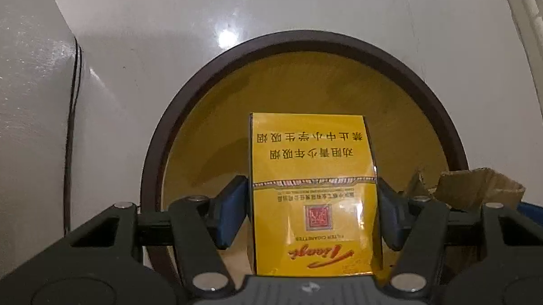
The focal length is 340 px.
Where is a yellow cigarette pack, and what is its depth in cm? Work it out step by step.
Pixel: (313, 196)
Edges: (250, 197), (377, 190)
Size in the image = sqrt((377 - 250)^2 + (197 - 190)^2) = 127 px
Real size ≈ 4.9 cm
Depth = focal length * real size / size in the image = 340 * 4.9 / 127 = 13.1 cm
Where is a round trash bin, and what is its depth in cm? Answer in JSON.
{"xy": [301, 43], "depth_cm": 24.3}
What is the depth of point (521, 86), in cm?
74.0
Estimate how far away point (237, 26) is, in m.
0.524
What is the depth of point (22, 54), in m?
0.226
